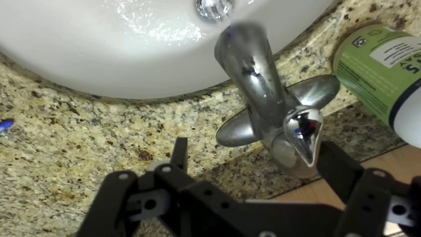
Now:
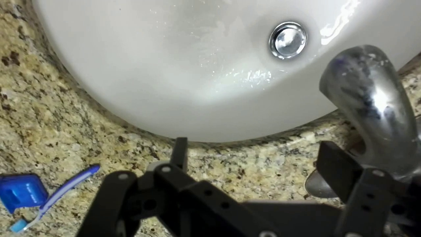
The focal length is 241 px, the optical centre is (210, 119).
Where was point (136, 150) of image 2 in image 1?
[53, 106]
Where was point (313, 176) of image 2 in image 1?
[222, 129]
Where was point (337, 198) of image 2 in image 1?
[242, 147]
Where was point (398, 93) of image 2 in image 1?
[267, 65]
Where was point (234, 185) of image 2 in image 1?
[154, 138]
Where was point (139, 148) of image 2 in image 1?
[56, 104]
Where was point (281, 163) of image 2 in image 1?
[195, 119]
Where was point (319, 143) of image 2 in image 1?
[226, 102]
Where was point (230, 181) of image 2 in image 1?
[151, 134]
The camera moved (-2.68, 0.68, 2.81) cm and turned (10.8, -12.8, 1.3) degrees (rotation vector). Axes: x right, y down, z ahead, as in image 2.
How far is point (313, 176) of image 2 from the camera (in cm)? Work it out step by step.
Same point in image 1: (222, 129)
Lens distortion: small
Without the rotation = (222, 129) rotated by (-10.8, 12.8, -1.3) degrees = (280, 176)
Shift in x = 280 − 313 = -33 px
Pixels from centre = 280 − 210 = 70 px
Depth = (focal length × move right − pixels from centre × move ahead) / shift = (241 × (-2.68) − 70 × 2.81) / (-33) = (-645.88 − 196.7) / (-33) = -842.58 / (-33) = 25.5 cm
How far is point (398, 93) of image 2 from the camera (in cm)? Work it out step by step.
Same point in image 1: (267, 65)
Lens distortion: small
Without the rotation = (267, 65) rotated by (-10.8, 12.8, -1.3) degrees = (325, 107)
Shift in x = 325 − 398 = -73 px
Pixels from centre = 325 − 210 = 115 px
Depth = (focal length × move right − pixels from centre × move ahead) / shift = (241 × (-2.68) − 115 × 2.81) / (-73) = (-645.88 − 323.15) / (-73) = -969.03 / (-73) = 13.3 cm
